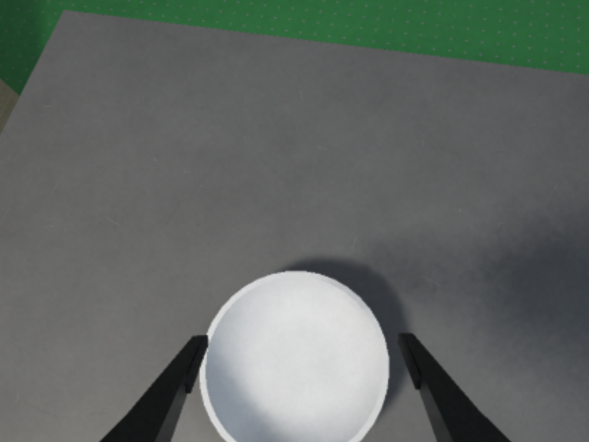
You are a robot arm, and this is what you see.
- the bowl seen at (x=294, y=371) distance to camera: 23.8 centimetres
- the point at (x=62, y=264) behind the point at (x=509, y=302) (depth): 3.8 centimetres
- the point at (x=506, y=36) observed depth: 127.3 centimetres
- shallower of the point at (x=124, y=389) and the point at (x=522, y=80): the point at (x=124, y=389)
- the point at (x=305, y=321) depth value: 24.7 centimetres
